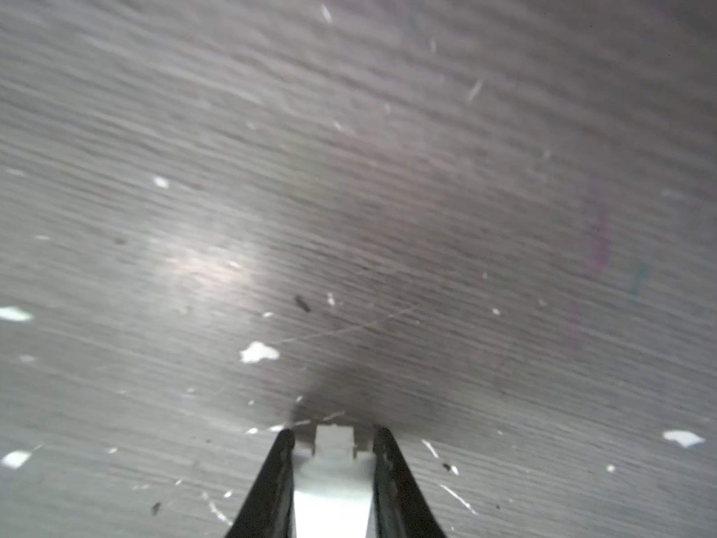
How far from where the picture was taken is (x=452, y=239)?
0.078m

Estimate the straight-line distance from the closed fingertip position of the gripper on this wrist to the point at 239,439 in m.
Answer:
0.032

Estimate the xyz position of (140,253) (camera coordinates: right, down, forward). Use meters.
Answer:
(-0.057, -0.004, 0.075)

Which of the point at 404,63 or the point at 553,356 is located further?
the point at 553,356

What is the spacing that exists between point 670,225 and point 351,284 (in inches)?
3.06

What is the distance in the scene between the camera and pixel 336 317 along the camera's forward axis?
84 mm

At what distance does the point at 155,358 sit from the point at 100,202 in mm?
44

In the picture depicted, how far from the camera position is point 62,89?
61 mm

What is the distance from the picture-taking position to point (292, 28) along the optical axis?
6.0cm

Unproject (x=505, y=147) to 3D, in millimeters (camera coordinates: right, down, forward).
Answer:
(32, -25, 71)

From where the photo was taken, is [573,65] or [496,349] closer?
[573,65]

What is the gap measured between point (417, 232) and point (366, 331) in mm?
30

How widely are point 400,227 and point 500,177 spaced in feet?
0.081

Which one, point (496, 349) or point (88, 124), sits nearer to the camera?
point (88, 124)

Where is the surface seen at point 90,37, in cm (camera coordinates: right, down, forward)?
(-5.5, -4.5, 5.8)

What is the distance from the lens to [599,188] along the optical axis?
0.246 feet

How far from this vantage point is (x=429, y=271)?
0.080 m

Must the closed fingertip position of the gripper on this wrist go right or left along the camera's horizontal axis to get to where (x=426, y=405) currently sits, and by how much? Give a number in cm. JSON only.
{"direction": "right", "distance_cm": 3.0}

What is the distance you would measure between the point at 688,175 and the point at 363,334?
0.272 feet

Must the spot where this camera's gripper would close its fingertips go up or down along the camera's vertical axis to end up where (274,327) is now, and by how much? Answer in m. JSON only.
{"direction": "up", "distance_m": 0.036}

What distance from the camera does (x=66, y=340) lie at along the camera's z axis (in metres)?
0.083

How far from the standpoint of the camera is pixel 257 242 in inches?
2.97

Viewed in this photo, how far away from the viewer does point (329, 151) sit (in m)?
0.069

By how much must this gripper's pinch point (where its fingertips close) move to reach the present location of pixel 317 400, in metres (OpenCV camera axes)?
(-0.004, -0.012, 0.001)

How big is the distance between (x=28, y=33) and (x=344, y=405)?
11.4 centimetres
